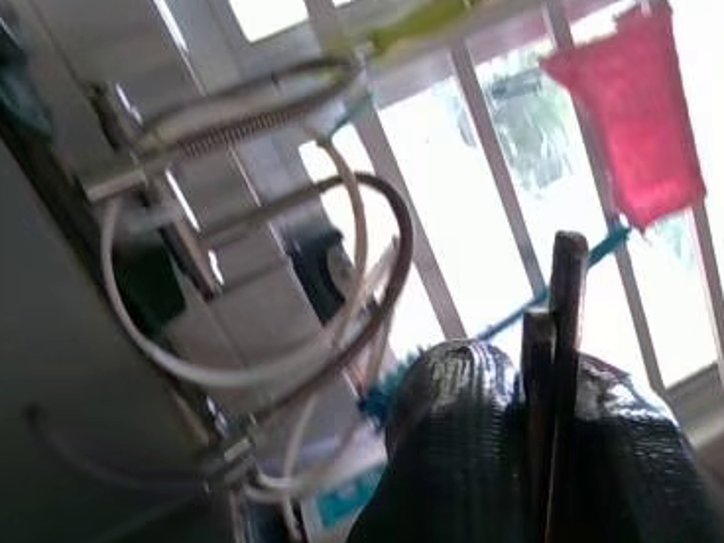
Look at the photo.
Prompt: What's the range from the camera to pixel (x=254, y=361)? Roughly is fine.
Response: ~74 centimeters

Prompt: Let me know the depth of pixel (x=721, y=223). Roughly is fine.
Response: ~86 centimeters

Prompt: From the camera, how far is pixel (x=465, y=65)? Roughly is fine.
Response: ~71 centimeters

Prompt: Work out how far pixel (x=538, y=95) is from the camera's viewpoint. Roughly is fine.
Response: ~74 centimeters

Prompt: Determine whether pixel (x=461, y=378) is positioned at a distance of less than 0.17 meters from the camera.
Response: yes

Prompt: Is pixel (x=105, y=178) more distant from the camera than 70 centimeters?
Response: no

